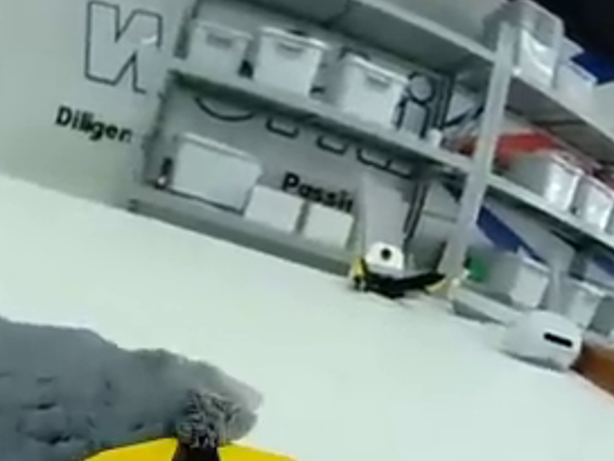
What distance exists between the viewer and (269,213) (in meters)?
2.16

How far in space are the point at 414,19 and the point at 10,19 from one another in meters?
2.14

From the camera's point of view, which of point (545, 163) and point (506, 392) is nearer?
point (506, 392)

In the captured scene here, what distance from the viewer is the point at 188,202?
6.522 ft

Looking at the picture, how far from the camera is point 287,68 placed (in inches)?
75.36

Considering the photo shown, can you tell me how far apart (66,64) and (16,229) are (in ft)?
7.38

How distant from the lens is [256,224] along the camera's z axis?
2.06 meters

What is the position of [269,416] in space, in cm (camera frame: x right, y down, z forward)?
(-1.8, 10.9, 26.5)

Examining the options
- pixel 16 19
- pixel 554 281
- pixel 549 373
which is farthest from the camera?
pixel 554 281

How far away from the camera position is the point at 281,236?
209.3cm

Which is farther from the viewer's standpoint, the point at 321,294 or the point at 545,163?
the point at 545,163

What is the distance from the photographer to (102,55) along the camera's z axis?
7.568 ft

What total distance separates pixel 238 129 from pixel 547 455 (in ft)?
7.79

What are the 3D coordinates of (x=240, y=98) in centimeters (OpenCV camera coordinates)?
(-33.7, -70.5, 247.1)

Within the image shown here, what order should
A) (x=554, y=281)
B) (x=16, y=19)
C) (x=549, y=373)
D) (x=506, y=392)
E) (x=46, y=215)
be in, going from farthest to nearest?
(x=554, y=281)
(x=16, y=19)
(x=549, y=373)
(x=46, y=215)
(x=506, y=392)

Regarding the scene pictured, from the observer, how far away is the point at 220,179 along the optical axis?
2158 mm

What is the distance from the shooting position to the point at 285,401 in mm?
295

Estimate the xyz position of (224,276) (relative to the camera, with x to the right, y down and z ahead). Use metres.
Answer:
(-0.104, 0.059, 0.599)

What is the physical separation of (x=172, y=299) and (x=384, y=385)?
0.21 m

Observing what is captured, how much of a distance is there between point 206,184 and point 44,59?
1208 millimetres

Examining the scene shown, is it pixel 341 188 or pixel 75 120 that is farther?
pixel 341 188

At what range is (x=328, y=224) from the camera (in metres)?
2.31

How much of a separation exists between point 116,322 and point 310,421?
155 millimetres
